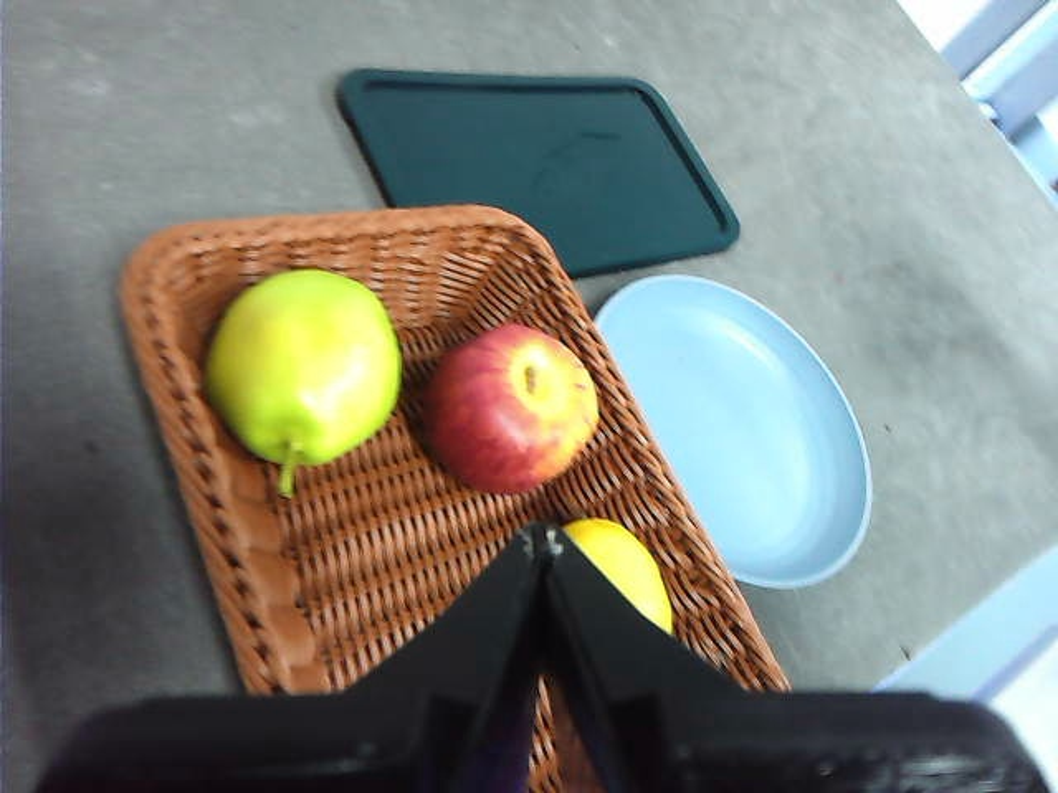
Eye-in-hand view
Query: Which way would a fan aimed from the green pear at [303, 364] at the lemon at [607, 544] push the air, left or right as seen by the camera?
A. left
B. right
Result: B
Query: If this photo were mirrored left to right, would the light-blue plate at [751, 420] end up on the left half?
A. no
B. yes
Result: B
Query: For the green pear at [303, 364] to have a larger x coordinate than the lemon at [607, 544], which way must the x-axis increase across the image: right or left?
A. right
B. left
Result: B
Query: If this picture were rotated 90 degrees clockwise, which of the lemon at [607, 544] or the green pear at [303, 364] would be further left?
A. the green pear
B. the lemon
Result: B
